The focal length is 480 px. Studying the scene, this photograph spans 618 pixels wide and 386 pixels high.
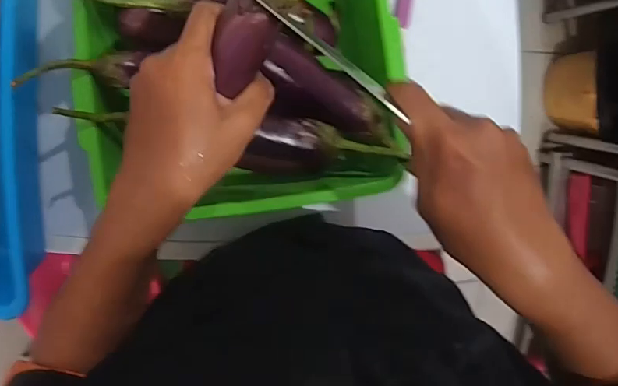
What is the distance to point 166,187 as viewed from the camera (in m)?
0.294

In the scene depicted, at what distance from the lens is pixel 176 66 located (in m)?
0.287

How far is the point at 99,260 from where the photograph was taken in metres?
0.309

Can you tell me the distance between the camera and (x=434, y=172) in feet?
0.946

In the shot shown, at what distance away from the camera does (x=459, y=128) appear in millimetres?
283

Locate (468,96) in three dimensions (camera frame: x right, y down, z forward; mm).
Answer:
(195, -109, 551)

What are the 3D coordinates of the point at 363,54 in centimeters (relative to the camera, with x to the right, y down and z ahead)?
(5.6, -13.7, 46.7)

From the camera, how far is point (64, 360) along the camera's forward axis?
12.88 inches

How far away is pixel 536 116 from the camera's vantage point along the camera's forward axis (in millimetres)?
1537

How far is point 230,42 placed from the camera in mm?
291

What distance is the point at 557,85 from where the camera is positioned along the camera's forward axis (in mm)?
1444
